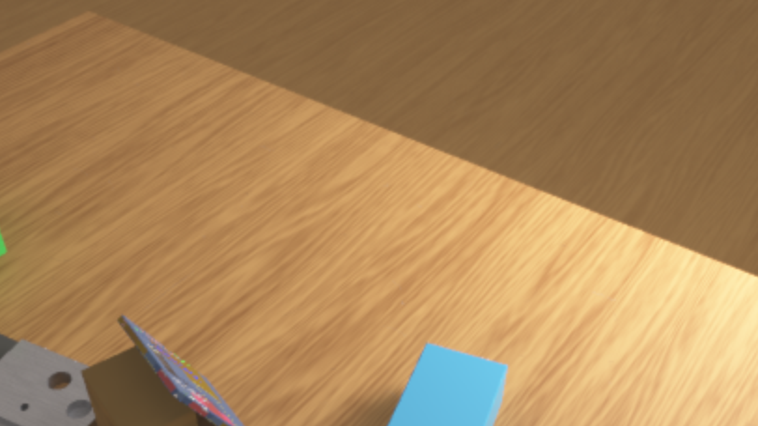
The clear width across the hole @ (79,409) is 1.4 centimeters.
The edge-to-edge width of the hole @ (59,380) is 1.4 centimeters.
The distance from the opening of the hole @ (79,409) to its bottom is 0.6 centimeters.
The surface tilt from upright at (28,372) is 90 degrees.
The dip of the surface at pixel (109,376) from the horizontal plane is 0 degrees.
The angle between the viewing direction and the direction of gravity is 52 degrees.
